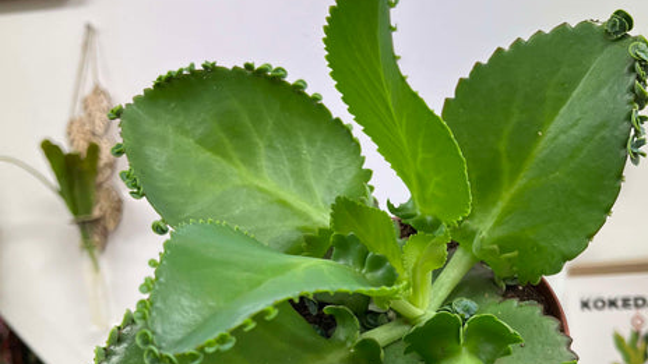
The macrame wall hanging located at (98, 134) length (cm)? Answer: 29
